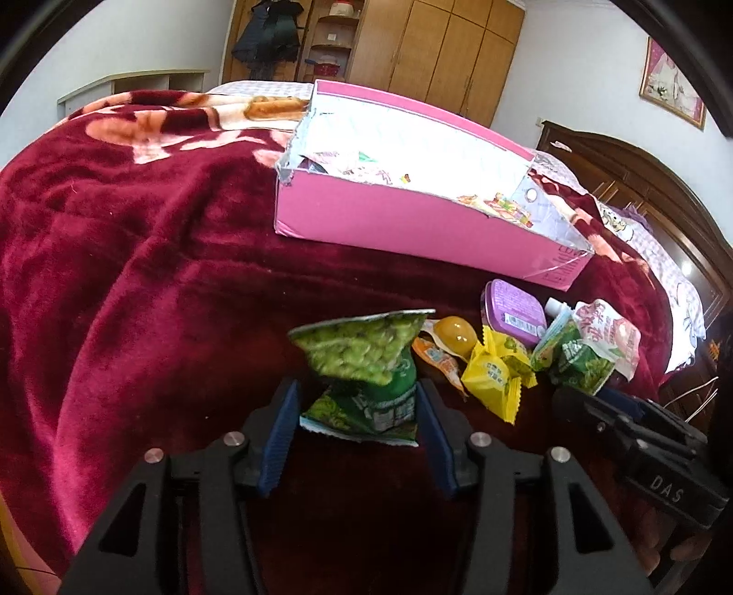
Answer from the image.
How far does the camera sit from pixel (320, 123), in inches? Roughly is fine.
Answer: 10 in
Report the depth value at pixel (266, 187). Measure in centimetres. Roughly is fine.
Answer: 20 cm
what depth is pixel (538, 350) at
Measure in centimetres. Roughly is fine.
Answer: 16 cm
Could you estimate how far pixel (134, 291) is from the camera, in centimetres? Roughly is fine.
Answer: 12 cm
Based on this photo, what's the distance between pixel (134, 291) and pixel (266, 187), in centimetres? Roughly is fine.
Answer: 13 cm
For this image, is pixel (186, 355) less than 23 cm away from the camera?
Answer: yes
